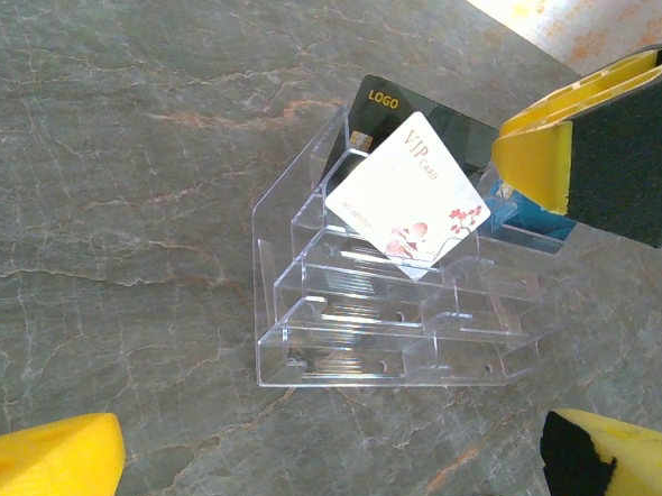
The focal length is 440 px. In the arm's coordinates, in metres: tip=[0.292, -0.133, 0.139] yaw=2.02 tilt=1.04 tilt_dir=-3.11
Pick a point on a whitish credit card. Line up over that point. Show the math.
Whitish credit card: pixel (410, 196)
Going straight down, the gripper lands at: (167, 461)
Error right in the image ≈ 0.071 m
Error up in the image ≈ 0.111 m
Image right, in the arm's axes = (cos(yaw), sin(yaw)) = (cos(2.02), sin(2.02)) = (-0.434, 0.901)
Image up, in the arm's axes = (-sin(yaw), cos(yaw)) = (-0.901, -0.434)
Move = error right · image right + error up · image up = 0.071 · (-0.434, 0.901) + 0.111 · (-0.901, -0.434) = (-0.131, 0.016) m
New position = tip + move = (0.292, -0.133) + (-0.131, 0.016) = (0.161, -0.117) m
Length of the move = √((-0.131)² + 0.016²) = 0.132 m
Lined up already (within 0.02 m)? 0.132 ≥ 0.02, so no
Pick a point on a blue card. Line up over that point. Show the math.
Blue card: pixel (531, 221)
Going straight down, the gripper lands at: (167, 461)
Error right in the image ≈ 0.173 m
Error up in the image ≈ 0.132 m
Image right, in the arm's axes = (cos(yaw), sin(yaw)) = (cos(2.02), sin(2.02)) = (-0.434, 0.901)
Image up, in the arm's axes = (-sin(yaw), cos(yaw)) = (-0.901, -0.434)
Move = error right · image right + error up · image up = 0.173 · (-0.434, 0.901) + 0.132 · (-0.901, -0.434) = (-0.194, 0.099) m
New position = tip + move = (0.292, -0.133) + (-0.194, 0.099) = (0.098, -0.034) m
Length of the move = √((-0.194)² + 0.099²) = 0.218 m
Lined up already (within 0.02 m)? 0.218 ≥ 0.02, so no
